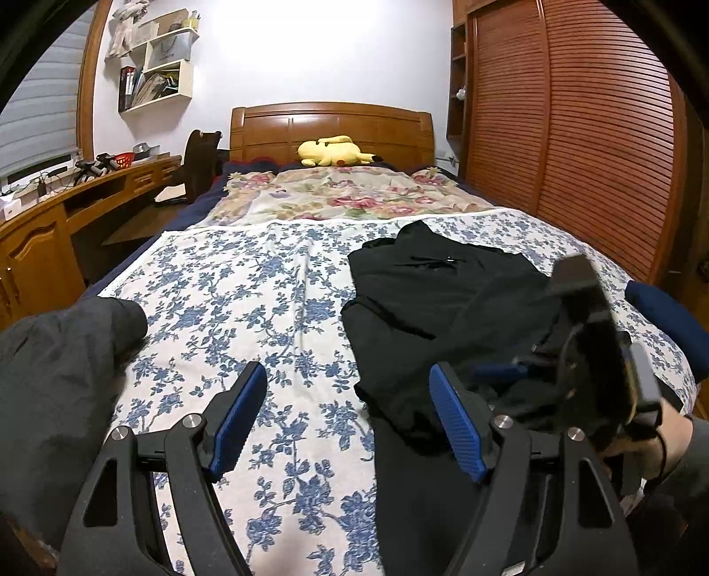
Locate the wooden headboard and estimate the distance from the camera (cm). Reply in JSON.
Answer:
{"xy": [333, 124], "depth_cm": 160.6}

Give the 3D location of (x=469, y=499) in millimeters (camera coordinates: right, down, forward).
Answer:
(91, 150, 150)

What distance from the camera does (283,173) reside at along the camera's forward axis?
142.0cm

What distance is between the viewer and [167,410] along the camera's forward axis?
8.96 inches

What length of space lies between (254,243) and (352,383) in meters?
0.47

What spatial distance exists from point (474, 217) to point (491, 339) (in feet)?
2.09

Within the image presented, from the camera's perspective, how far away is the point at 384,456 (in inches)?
7.72

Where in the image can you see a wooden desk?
[49, 231]

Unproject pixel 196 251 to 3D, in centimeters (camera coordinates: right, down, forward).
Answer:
(-37.5, -11.9, 59.7)

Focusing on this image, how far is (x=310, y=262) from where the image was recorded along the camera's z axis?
0.54 meters

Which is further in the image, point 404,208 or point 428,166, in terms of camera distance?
point 428,166

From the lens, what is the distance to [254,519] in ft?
0.47

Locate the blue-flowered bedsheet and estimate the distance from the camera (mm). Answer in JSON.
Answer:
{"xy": [248, 284], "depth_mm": 458}

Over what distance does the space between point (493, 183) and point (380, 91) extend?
1082 millimetres

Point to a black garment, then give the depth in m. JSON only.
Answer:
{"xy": [443, 301], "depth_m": 0.427}

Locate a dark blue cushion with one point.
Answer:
(665,319)

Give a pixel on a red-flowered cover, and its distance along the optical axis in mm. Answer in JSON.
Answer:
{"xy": [346, 195], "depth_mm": 1116}

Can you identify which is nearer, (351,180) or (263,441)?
(263,441)

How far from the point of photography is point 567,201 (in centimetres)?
82.1

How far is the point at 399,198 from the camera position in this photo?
1.13 m

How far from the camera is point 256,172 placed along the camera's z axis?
1.45 metres

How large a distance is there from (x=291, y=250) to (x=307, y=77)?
171.9 cm

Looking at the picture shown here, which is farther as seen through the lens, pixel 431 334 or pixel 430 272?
pixel 430 272
